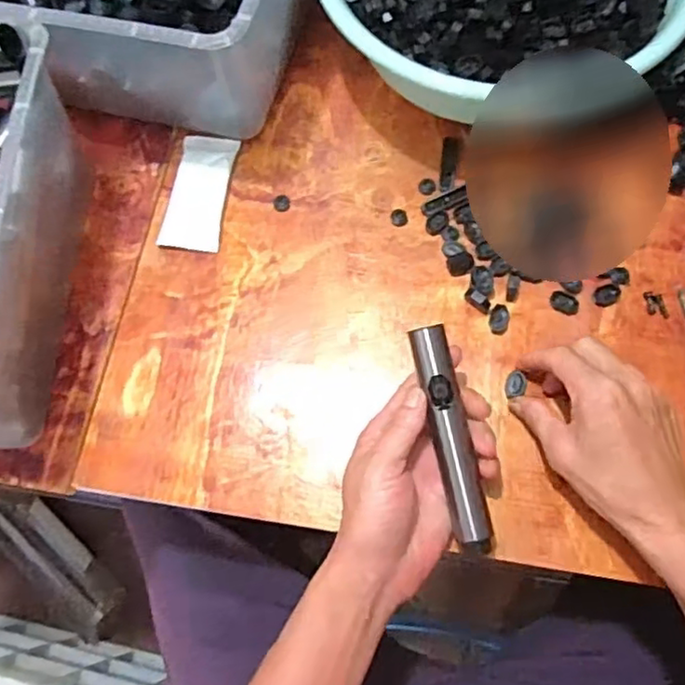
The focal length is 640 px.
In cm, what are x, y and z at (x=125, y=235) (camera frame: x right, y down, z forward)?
(-18.3, -9.2, 54.3)

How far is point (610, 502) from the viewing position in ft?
1.29

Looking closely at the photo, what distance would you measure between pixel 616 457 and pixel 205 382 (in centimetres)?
29.8

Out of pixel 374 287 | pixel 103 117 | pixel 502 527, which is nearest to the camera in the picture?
pixel 502 527

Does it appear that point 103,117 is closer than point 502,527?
No

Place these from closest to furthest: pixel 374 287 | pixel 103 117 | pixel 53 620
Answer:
pixel 374 287
pixel 103 117
pixel 53 620

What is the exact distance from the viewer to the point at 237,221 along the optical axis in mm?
537

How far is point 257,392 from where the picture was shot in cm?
49.3

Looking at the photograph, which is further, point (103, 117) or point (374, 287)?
point (103, 117)

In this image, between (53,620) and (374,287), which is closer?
(374,287)

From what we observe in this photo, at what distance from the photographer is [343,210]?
533mm

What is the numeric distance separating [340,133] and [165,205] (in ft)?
0.54

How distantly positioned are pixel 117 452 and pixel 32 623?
0.75m

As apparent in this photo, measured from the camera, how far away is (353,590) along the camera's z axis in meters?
0.40

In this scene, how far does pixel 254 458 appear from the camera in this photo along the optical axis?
480 millimetres

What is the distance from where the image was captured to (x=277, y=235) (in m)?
0.53

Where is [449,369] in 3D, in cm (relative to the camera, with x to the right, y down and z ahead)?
(7.2, 1.7, 42.7)

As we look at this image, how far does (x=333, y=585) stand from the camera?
0.41 meters

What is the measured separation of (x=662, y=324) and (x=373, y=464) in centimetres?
25.3

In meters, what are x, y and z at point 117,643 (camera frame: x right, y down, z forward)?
(-0.357, 0.477, 1.065)

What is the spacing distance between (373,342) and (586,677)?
12.80 inches

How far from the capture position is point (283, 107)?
22.21 inches

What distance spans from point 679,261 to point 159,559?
541 millimetres
